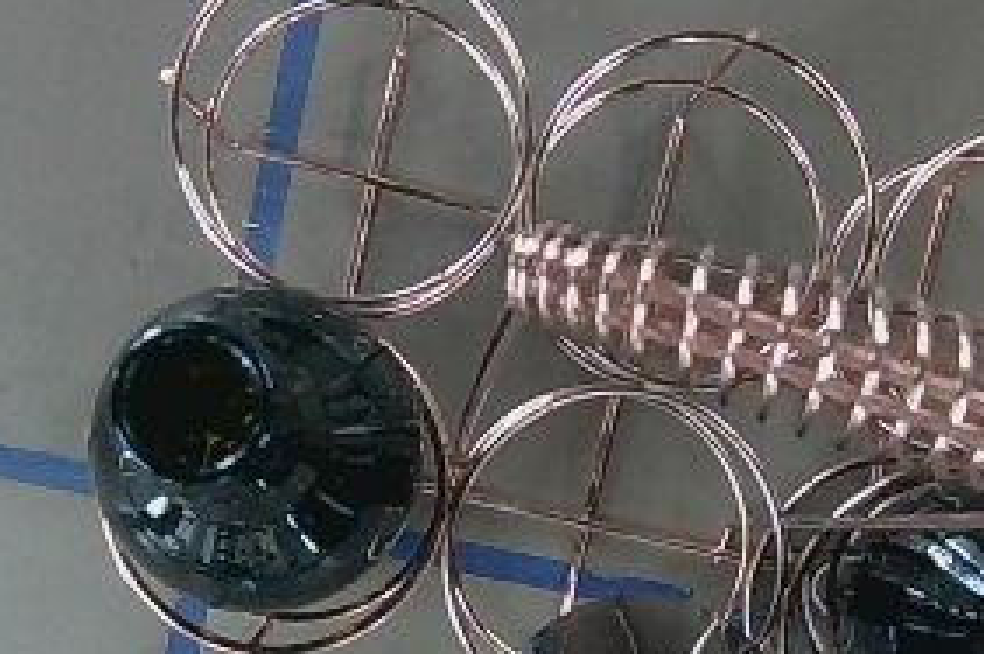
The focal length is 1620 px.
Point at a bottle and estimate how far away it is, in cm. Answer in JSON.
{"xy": [253, 442], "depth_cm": 25.3}
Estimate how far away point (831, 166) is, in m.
0.505
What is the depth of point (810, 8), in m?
0.500
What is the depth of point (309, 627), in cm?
50.7
